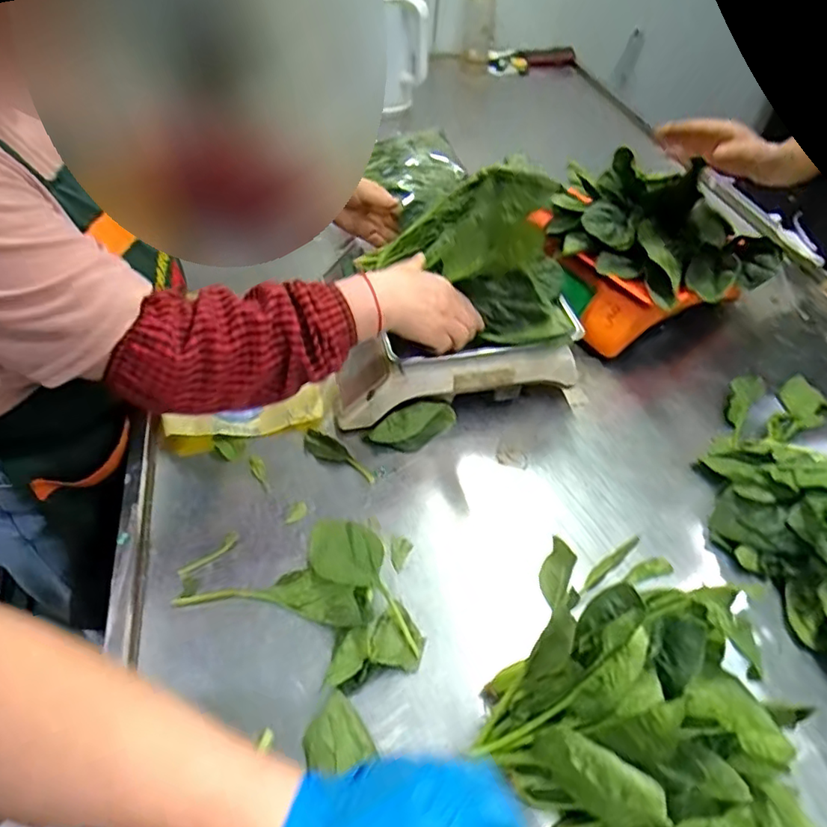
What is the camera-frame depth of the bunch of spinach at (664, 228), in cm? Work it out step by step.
Edges: (569, 165), (774, 274)
True size parallel to the image plane ~ 30.6 cm
Size in the image = sqrt((774 - 569)**2 + (274 - 165)**2) = 232 px
Focal length ~ 580 px
Depth = focal length * true size / size in the image = 580 * 30.6 / 232 = 76.5 cm
